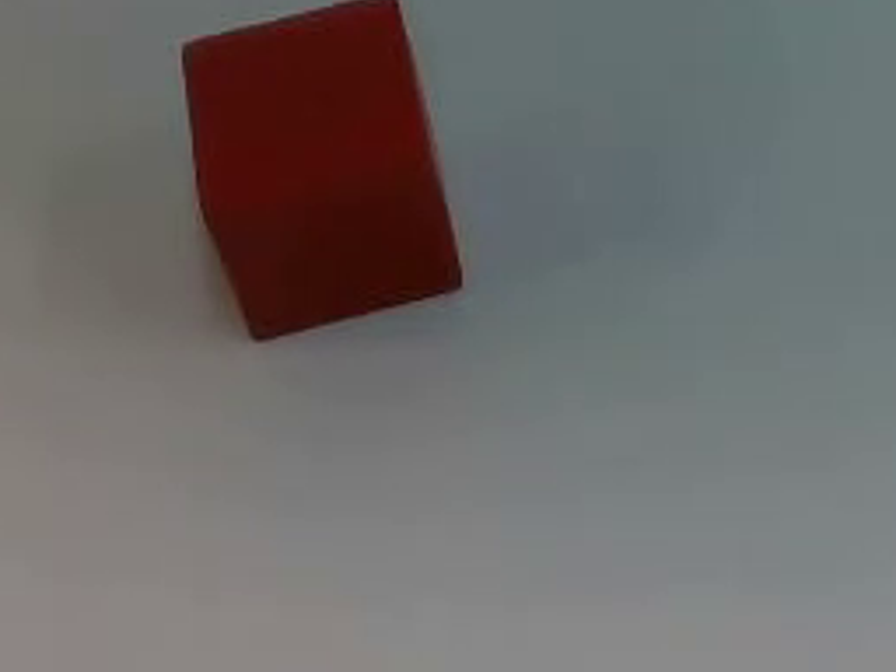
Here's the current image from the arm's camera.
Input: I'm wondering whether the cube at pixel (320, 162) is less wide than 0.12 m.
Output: yep
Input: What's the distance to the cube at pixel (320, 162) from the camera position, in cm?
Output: It's about 44.5 cm away.
